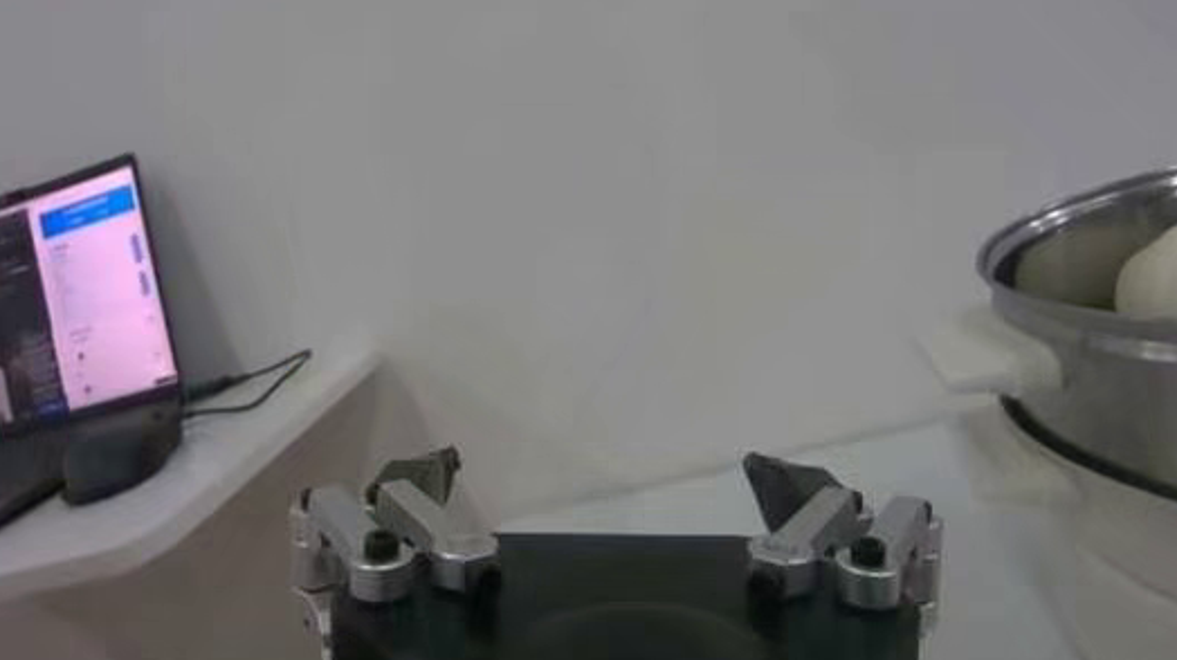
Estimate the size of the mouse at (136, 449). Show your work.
Actual size ~ 8.1 cm
Edges: (64, 471), (181, 436)
Size in the image = sqrt((181 - 64)**2 + (471 - 436)**2) = 122 px
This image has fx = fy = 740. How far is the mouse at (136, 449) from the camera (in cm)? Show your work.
Distance = focal length * actual size / size in the image = 740 * 8.1 / 122 = 49.1 cm
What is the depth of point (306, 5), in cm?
67.4
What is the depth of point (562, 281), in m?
0.69
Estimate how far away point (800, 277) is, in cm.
65.1
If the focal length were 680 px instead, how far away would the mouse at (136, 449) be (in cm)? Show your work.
Distance = focal length * actual size / size in the image = 680 * 8.1 / 122 = 45.1 cm
